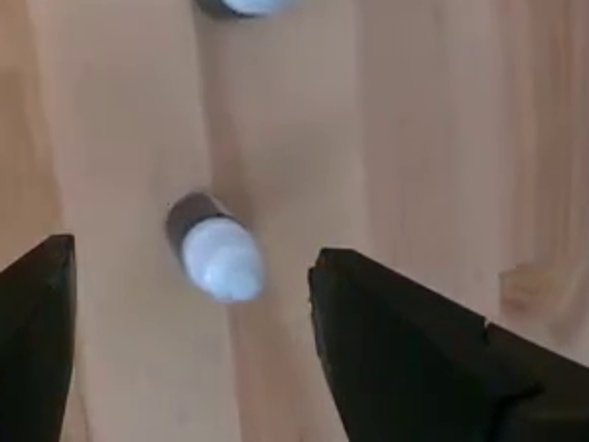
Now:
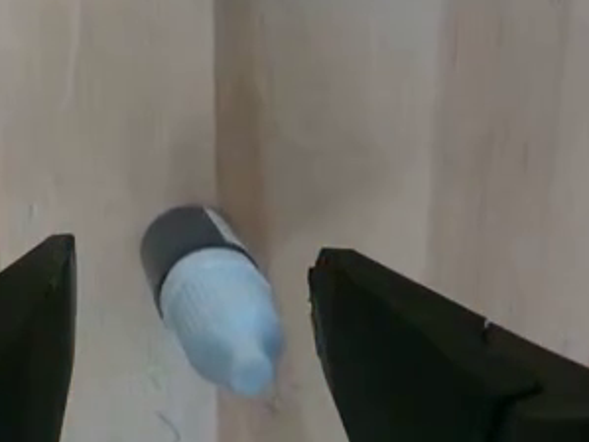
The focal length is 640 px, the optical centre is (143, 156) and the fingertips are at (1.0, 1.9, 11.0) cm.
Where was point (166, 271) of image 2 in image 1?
[182, 238]
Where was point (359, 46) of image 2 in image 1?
[301, 71]
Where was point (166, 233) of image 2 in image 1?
[180, 214]
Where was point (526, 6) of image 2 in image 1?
[415, 31]
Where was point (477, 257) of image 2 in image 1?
[402, 210]
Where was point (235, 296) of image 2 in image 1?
[231, 247]
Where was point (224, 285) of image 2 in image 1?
[222, 241]
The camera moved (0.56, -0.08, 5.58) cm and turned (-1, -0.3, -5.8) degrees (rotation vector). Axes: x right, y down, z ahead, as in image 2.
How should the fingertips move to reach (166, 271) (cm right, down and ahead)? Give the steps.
Same point in image 1: (182, 238)
Lens distortion: small
Without the rotation = (182, 238) rotated by (1, 0.3, 5.8) degrees = (177, 230)
Disparity in y = 230 - 271 = -41 px
Pixels from centre = 230 - 156 = 74 px
Depth = (focal length · move down - pixels from centre · move ahead) / disparity = (640 · (-0.08) - 74 · 5.58) / (-41) = (-51.2 - 412.92) / (-41) = -464.12 / (-41) = 11.3 cm
Right of the camera = (x - centre x) · depth / focal length = (166 - 143) · 11.3 / 640 = 0.4 cm
Down from the camera = (y - centre y) · depth / focal length = (271 - 156) · 11.3 / 640 = 2.0 cm
From the fingertips = (right, down, depth) - fingertips = (0.4, 2.0, 11.3) - (1.0, 1.9, 11.0) = (-0.6, 0.1, 0.3) cm
If I closed now, would that point be between the fingertips? yes
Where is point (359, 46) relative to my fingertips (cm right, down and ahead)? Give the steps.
Same point in image 1: (301, 71)
Lens distortion: small
Without the rotation = (301, 71) rotated by (1, 0.3, 5.8) degrees = (313, 76)
Disparity in x = 313 - 359 = -46 px
Pixels from centre = 313 - 143 = 170 px
Depth = (focal length · move right - pixels from centre · move ahead) / disparity = (640 · 0.56 - 170 · 5.58) / (-46) = (358.4 - 948.6) / (-46) = -590.2 / (-46) = 12.8 cm
Right of the camera = (x - centre x) · depth / focal length = (359 - 143) · 12.8 / 640 = 4.3 cm
Down from the camera = (y - centre y) · depth / focal length = (46 - 156) · 12.8 / 640 = -2.2 cm
From the fingertips = (right, down, depth) - fingertips = (4.3, -2.2, 12.8) - (1.0, 1.9, 11.0) = (3.3, -4.1, 1.8) cm
If I closed now, would that point be between the fingertips? no
